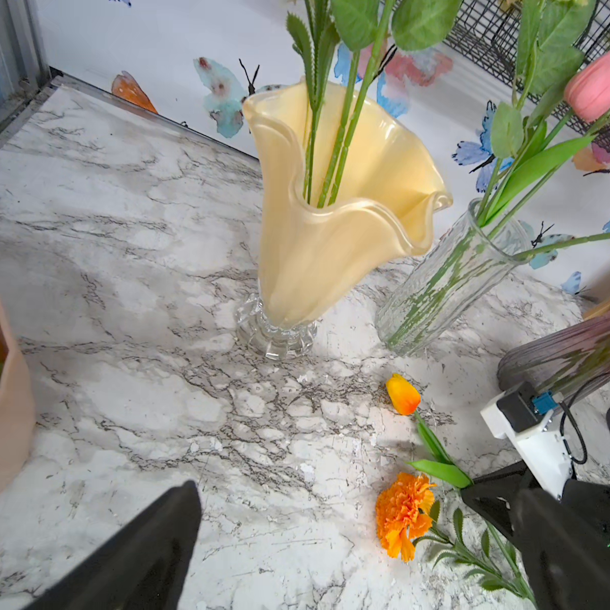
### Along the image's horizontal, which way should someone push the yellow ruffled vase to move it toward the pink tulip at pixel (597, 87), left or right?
right

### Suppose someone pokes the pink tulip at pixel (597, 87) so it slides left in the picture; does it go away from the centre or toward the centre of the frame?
toward the centre

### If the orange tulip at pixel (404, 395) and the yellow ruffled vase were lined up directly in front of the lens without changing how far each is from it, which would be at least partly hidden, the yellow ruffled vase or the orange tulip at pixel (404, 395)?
the orange tulip

